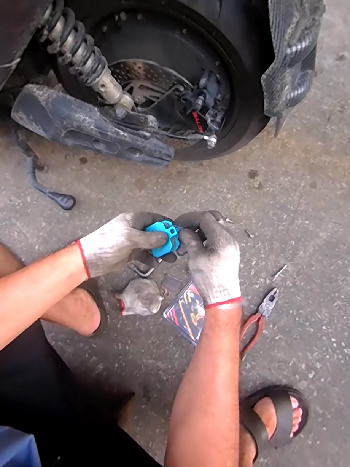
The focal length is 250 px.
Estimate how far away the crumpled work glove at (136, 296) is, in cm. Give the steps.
Opposite edges: (115, 297), (163, 297)
Physical size across the line of sight ≈ 12.3 cm
Apparent size = 163 − 115 = 48 px
Distance from the camera = focal length × physical size ÷ apparent size = 250 × 12.3 ÷ 48 = 64.1 cm
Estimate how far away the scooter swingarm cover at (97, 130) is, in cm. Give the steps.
Opposite edges: (16, 98), (169, 163)
Physical size across the line of sight ≈ 29.6 cm
Apparent size = √((169 − 16)² + (163 − 98)²) = 166 px
Distance from the camera = focal length × physical size ÷ apparent size = 250 × 29.6 ÷ 166 = 44.6 cm
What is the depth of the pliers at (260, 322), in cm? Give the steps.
Opposite edges: (278, 293), (240, 353)
Physical size across the line of sight ≈ 17.8 cm
Apparent size = √((278 − 240)² + (353 − 293)²) = 71 px
Distance from the camera = focal length × physical size ÷ apparent size = 250 × 17.8 ÷ 71 = 62.7 cm
